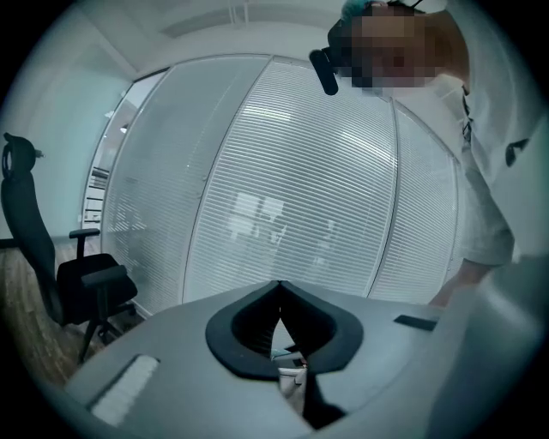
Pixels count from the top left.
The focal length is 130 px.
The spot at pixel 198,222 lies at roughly 25.7 in from the camera.
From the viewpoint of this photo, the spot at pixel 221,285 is 25.5 in away.
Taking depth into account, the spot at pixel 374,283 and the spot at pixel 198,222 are 44.0 in apart.
